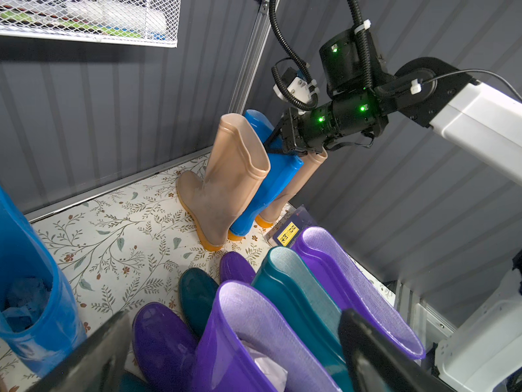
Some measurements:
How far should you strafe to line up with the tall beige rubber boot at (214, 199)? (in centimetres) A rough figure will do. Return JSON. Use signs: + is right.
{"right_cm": -4}
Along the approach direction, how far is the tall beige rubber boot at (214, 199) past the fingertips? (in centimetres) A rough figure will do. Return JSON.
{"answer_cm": 34}
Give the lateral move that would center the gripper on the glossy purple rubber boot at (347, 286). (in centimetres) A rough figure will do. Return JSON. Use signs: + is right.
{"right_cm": 13}
